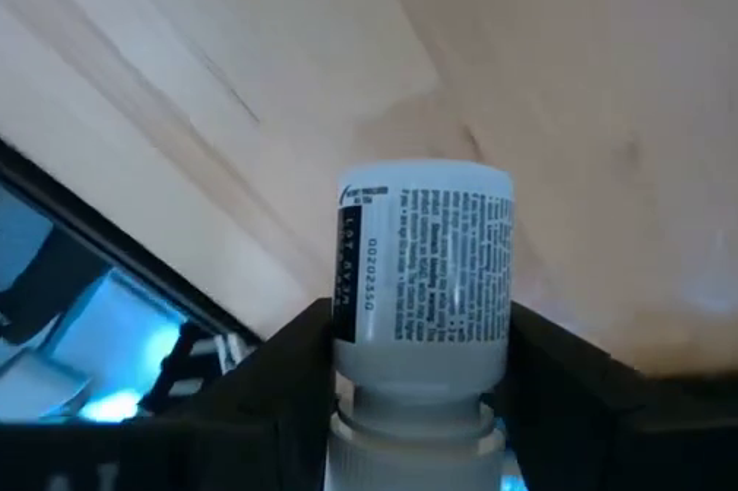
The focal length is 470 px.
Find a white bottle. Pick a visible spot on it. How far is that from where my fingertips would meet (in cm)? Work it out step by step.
Where the fingertips would meet: pixel (416, 314), depth ≈ 10.9 cm
White bottle: pixel (424, 271), depth ≈ 7.5 cm
Forward = object depth - fingertip depth = 7.5 - 10.9 = -3.4 cm
Right of the fingertips ≈ -0.2 cm
Down from the fingertips ≈ -1.3 cm
Straight-line distance = sqrt(forward^2 + right^2 + down^2) = sqrt((-3.4)^2 + (-0.2)^2 + (-1.3)^2) = 3.6 cm
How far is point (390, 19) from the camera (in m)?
0.14
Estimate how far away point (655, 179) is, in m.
0.15
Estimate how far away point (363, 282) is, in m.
0.08
